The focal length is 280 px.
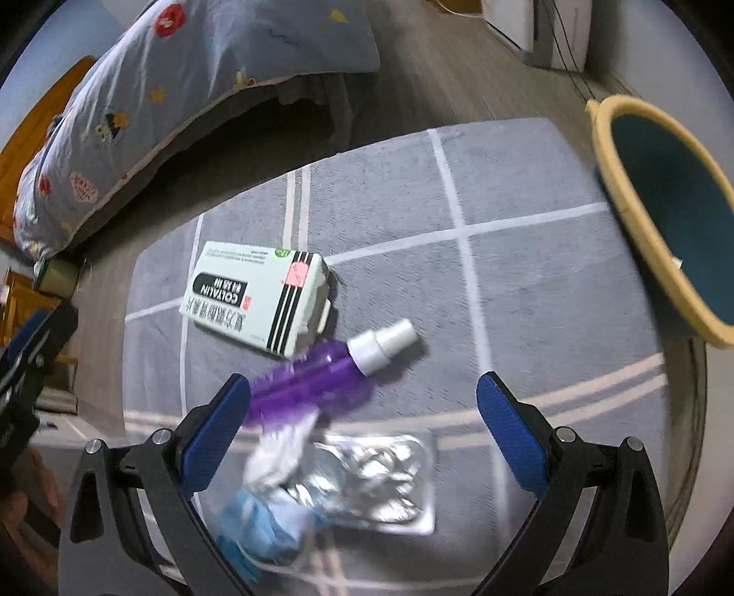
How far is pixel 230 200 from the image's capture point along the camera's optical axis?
0.838 feet

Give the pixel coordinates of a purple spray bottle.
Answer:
(321, 372)

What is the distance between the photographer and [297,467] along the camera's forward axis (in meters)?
0.15

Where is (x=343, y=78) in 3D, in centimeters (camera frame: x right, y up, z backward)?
(-3.8, 43.7, -42.7)

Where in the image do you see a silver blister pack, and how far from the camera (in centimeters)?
[376, 482], 14.0 centimeters

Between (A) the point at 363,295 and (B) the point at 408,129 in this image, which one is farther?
(B) the point at 408,129

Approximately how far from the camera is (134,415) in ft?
0.72

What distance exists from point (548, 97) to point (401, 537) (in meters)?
0.87

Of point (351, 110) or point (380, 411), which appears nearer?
point (380, 411)

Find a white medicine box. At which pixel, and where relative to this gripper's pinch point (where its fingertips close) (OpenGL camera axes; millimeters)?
(255, 298), offset (-77, 38, -60)

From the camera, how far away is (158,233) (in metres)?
0.68

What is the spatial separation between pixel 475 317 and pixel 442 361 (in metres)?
0.03

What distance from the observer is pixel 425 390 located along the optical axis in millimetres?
159

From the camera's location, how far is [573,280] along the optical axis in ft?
0.48

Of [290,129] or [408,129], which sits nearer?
[408,129]

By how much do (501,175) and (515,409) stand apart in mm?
174

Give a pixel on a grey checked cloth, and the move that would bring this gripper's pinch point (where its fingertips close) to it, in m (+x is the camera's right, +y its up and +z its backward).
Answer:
(514, 184), offset (0.111, 0.123, -0.046)

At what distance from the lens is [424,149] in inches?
8.11

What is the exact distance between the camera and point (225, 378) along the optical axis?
202 millimetres

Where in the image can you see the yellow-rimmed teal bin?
[661,211]

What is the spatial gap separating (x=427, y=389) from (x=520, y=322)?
7.0 centimetres

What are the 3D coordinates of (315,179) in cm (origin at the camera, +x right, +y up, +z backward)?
(-4.2, 10.6, -23.0)
